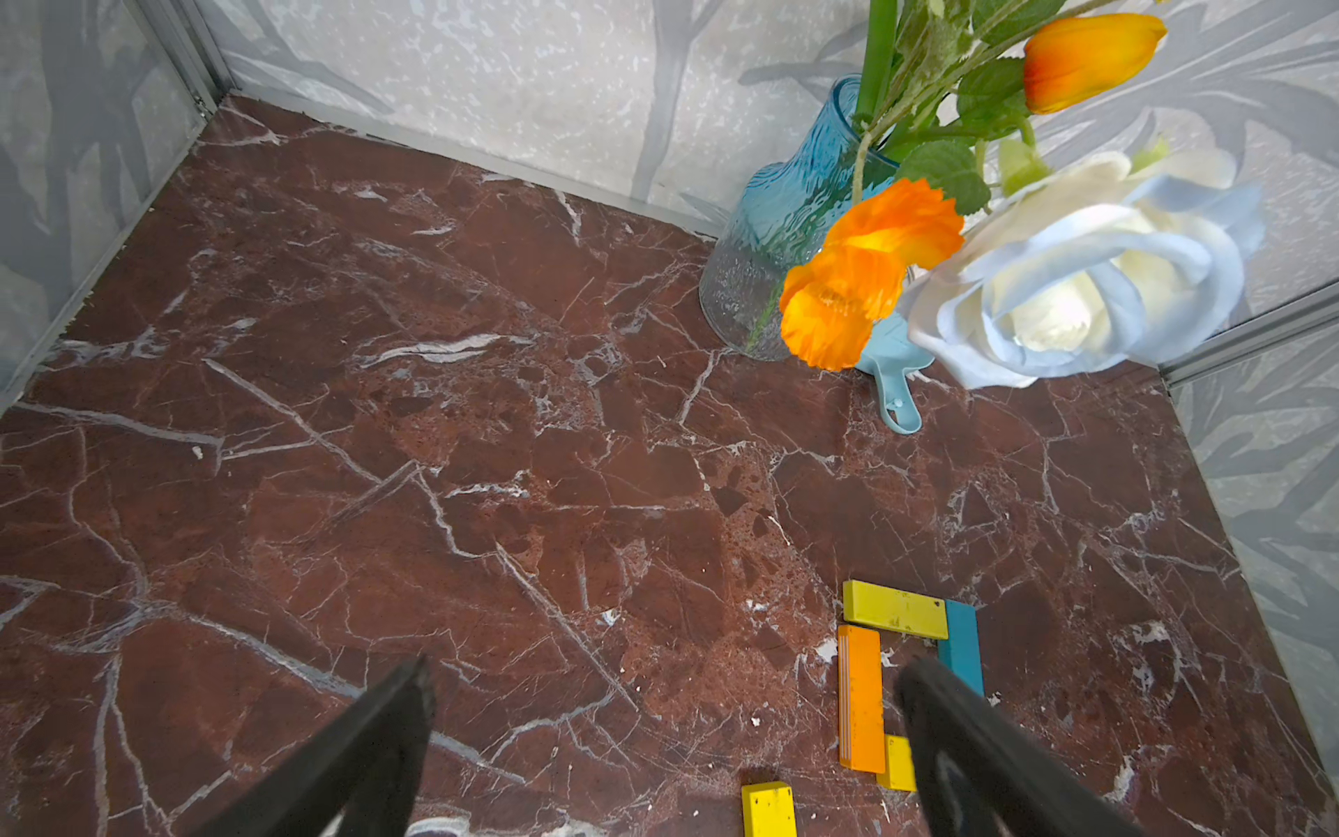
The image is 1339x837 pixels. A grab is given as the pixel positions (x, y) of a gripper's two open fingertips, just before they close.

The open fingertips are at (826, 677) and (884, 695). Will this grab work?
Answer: Yes

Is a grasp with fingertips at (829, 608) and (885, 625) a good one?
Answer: No

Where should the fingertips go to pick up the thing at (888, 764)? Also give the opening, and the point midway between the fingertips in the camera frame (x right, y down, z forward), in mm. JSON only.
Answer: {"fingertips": [[818, 693], [892, 707]], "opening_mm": 64, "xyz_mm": [143, 200, 352]}

